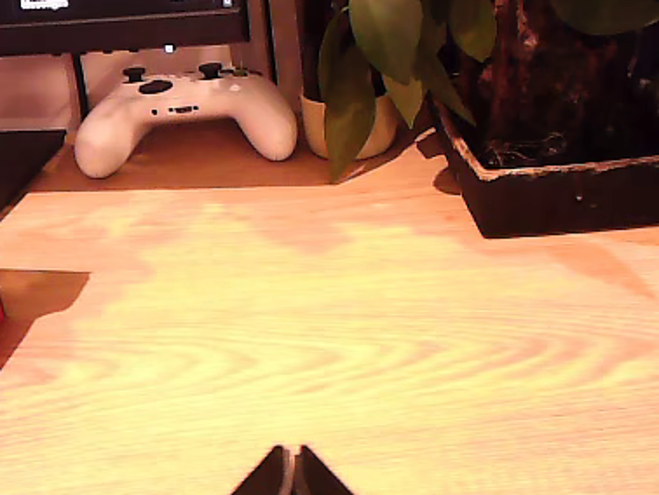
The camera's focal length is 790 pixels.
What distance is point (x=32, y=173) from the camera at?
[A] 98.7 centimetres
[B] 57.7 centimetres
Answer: [B] 57.7 centimetres
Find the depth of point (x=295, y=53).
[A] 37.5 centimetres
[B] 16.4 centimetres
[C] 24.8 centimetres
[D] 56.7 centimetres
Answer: [D] 56.7 centimetres
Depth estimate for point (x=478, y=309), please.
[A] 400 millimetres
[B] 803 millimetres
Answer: [A] 400 millimetres
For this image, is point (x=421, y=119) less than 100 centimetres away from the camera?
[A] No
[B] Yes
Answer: [B] Yes
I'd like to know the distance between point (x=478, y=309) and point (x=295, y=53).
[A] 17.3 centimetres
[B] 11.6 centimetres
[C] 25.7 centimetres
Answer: [C] 25.7 centimetres
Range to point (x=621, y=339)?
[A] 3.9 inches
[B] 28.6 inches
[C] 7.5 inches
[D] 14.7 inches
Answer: [D] 14.7 inches
